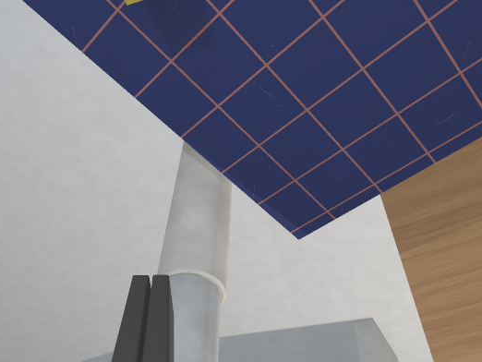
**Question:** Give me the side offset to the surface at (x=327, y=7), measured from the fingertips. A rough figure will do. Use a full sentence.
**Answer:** Seen from the wrist camera, the surface at (x=327, y=7) is offset from the fingertips by 105 mm right.

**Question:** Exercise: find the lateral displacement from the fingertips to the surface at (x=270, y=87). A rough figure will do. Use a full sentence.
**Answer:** Measured left/right from the fingertips, the surface at (x=270, y=87) sits 67 mm right.

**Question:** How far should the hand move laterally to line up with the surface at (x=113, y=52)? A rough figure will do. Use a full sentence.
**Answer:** Laterally, the surface at (x=113, y=52) lies away from the gripper tips by 64 mm left.

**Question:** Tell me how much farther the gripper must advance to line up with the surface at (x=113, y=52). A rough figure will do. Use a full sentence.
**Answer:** For the fingertips to be even with the surface at (x=113, y=52), the arm must advance 278 mm.

